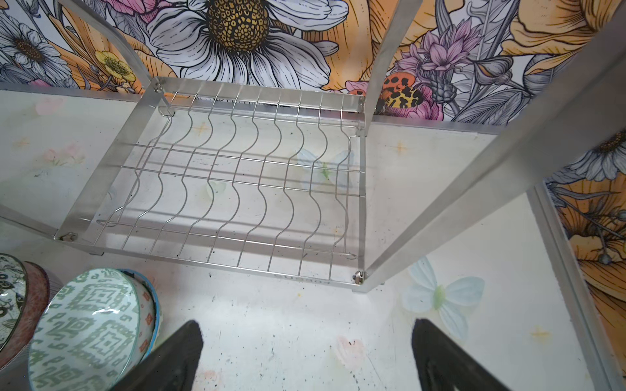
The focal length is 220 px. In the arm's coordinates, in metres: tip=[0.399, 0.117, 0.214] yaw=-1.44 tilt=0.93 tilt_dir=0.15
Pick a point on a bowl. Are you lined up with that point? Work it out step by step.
Bowl: pixel (85, 345)
Spot straight below the gripper: (307, 327)
Offset right in the picture ≈ -0.253 m
Offset up in the picture ≈ -0.017 m
Picture right, in the arm's axes = (cos(yaw), sin(yaw)) = (cos(-1.44), sin(-1.44)) = (0.130, -0.991)
Picture up, in the arm's axes = (-sin(yaw), cos(yaw)) = (0.991, 0.130)
Move = offset right * picture right + offset up * picture up = -0.253 * (0.130, -0.991) + (-0.017) * (0.991, 0.130) = (-0.050, 0.249) m
Goal = tip + move = (0.399, 0.117) + (-0.050, 0.249) = (0.349, 0.366) m
Distance to move = sqrt((-0.050)^2 + 0.249^2) = 0.254 m
Lined up (within 0.02 m)? 0.254 >= 0.02, so no
